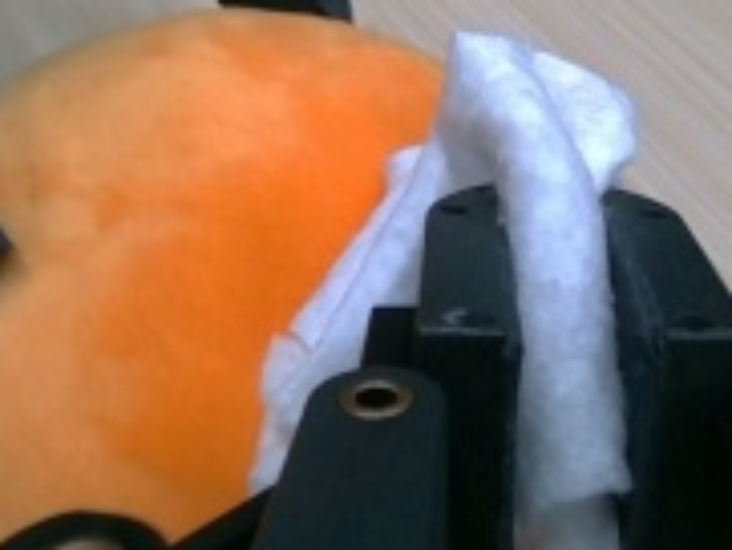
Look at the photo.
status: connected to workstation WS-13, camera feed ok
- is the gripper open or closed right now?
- closed on a white cloth
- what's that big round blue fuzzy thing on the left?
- it's orange, not blue
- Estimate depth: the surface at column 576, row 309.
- about 8.3 centimetres
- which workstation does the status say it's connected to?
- it's connected to workstation WS-13.
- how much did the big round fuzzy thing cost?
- i can't tell its price from a photo.
